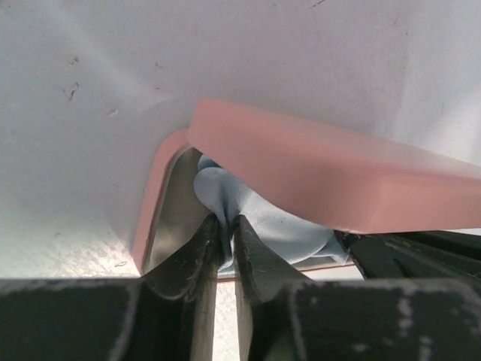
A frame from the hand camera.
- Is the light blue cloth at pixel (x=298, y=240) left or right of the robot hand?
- right
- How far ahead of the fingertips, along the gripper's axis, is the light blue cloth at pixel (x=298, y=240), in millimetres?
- 8 millimetres
